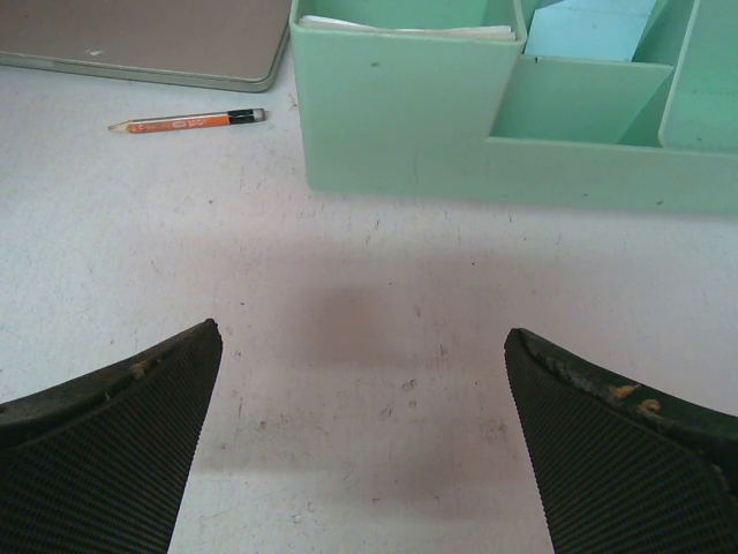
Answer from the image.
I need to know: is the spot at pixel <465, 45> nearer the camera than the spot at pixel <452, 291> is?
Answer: yes
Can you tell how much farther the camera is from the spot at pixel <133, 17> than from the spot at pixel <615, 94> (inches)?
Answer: 3.0 inches
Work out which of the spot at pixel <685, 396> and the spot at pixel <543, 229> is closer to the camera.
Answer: the spot at pixel <685, 396>
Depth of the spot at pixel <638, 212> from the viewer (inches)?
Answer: 9.6 inches
